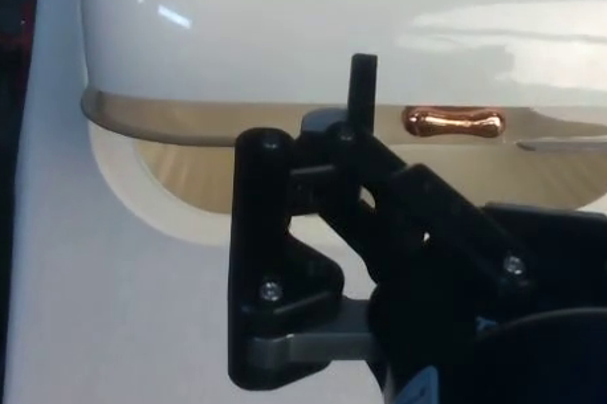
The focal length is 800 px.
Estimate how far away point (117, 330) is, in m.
0.656
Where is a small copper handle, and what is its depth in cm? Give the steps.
Pixel: (423, 121)
Endpoints: (403, 121), (505, 123)
Span in pixels = √((505 − 403)² + (123 − 121)²) = 102 px
Real span ≈ 4.6 cm
Distance from the camera = focal length × real span ÷ span in pixels = 800 × 4.6 ÷ 102 = 36.1 cm
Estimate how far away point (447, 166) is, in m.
0.622
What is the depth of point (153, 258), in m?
0.638
